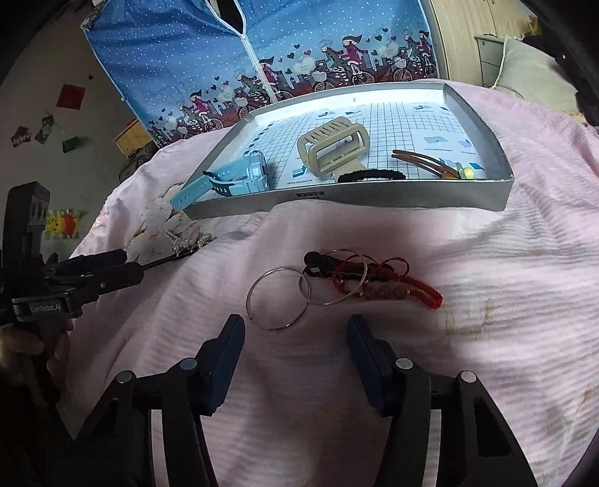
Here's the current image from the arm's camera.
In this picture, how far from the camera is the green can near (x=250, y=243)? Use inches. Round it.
I can't see the green can here.
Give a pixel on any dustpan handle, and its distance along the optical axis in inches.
I don't see any dustpan handle in this image.
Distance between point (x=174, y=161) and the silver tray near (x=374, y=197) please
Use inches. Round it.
It's about 19 in.
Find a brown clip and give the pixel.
(x=423, y=159)
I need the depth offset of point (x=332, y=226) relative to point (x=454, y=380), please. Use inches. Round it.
Point (x=332, y=226) sits 4 in further back.
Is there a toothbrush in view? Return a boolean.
false
